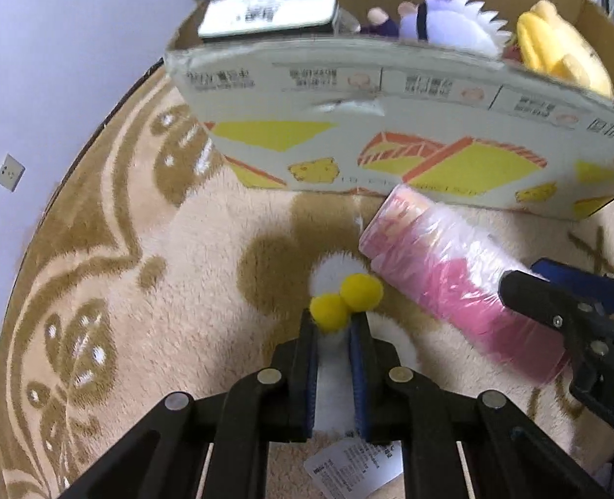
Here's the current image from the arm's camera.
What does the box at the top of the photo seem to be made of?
Printed cardboard
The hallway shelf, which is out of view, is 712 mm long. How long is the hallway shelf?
712 mm
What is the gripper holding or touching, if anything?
Its yellow tips are at a fluffy white item with a tag, which it seems to be touching or about to grip.
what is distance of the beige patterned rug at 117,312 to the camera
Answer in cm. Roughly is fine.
17 centimetres.
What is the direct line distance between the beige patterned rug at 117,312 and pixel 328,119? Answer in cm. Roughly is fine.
17 centimetres.
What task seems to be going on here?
The gripper seems to be picking up or putting down a soft white item beside a box of toys.
